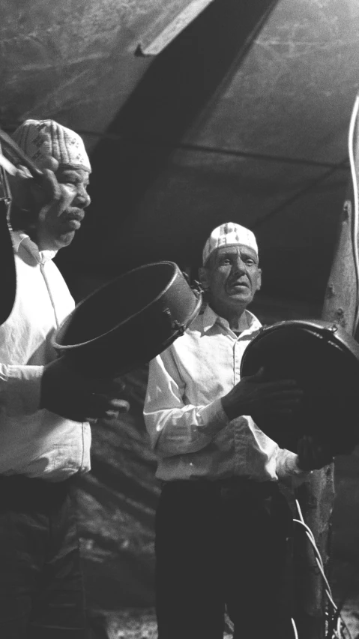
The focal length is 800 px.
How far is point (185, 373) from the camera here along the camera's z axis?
299cm

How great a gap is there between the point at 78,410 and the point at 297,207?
317 centimetres

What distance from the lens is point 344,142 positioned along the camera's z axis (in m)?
4.45

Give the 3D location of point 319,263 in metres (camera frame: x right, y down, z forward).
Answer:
(0.91, -0.36, 5.20)

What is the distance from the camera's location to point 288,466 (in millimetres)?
2914

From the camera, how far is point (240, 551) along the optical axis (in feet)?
9.00

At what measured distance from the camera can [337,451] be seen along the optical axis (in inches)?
95.9

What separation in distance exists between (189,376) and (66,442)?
0.84 meters

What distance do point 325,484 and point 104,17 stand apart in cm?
239

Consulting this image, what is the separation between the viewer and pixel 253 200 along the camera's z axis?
4777 millimetres

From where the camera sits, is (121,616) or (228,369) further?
(121,616)

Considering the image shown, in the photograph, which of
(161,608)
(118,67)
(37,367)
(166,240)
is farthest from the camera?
(166,240)

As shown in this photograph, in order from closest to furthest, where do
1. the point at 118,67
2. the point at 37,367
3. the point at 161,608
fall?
the point at 37,367
the point at 161,608
the point at 118,67

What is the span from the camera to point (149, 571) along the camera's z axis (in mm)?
4273

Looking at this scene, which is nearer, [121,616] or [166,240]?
[121,616]

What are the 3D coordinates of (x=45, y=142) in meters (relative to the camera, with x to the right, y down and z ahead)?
(-0.42, -0.56, 2.53)

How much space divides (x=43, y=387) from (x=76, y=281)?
273 cm

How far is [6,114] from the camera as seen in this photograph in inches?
162

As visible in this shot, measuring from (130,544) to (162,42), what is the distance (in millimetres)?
2561

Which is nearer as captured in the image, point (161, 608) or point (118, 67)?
point (161, 608)

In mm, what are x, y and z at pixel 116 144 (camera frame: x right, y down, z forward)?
(-340, -945, 4344)

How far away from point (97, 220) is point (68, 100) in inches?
33.5

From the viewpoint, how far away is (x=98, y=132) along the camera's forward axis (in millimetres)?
4242
